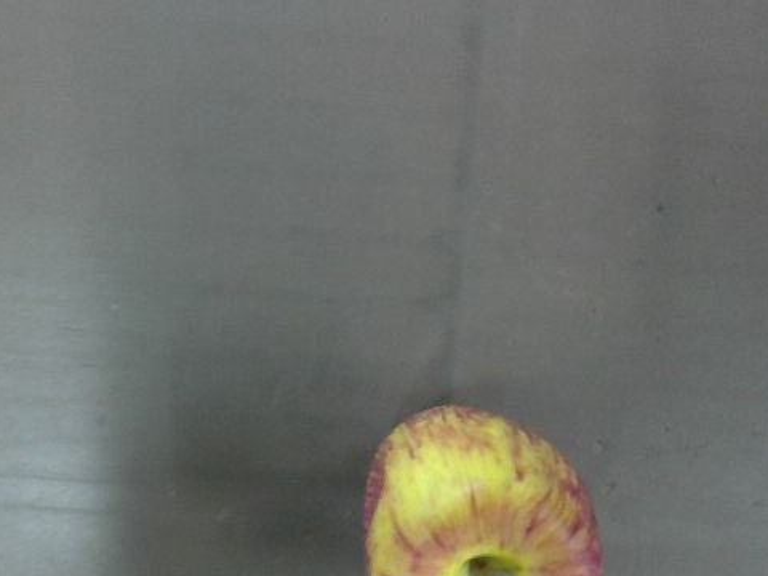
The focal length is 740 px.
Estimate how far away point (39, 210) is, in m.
0.231
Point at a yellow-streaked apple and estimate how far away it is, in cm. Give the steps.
Pixel: (482, 527)
Edge pixels: (367, 544), (599, 544)
Size in the image = 599 - 367 = 232 px
Actual size ≈ 5.8 cm
Depth = focal length * actual size / size in the image = 740 * 5.8 / 232 = 18.5 cm
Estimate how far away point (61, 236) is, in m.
0.232
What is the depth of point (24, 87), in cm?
22.7
